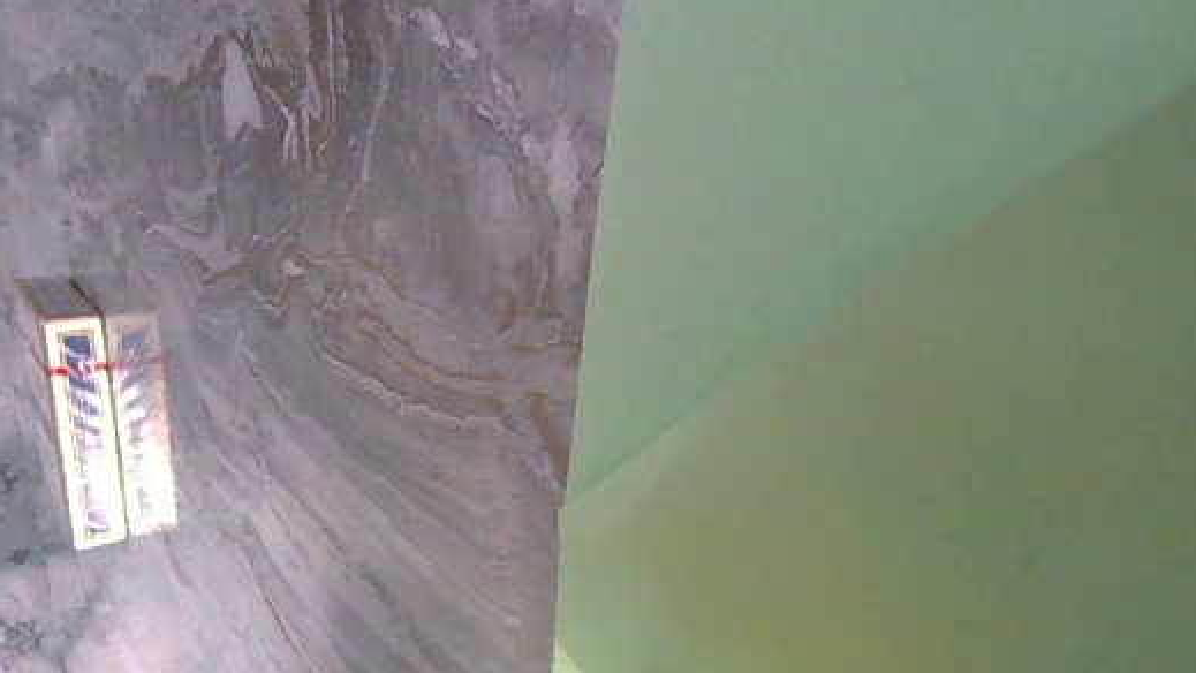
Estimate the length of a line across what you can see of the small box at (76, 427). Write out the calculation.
Physical size ~ 9.9 cm
Endpoints: (54, 280), (95, 544)
Size in the image = sqrt((95 - 54)**2 + (544 - 280)**2) = 267 px
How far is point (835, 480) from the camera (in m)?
0.073
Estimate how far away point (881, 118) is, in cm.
6.4
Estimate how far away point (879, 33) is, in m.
0.063
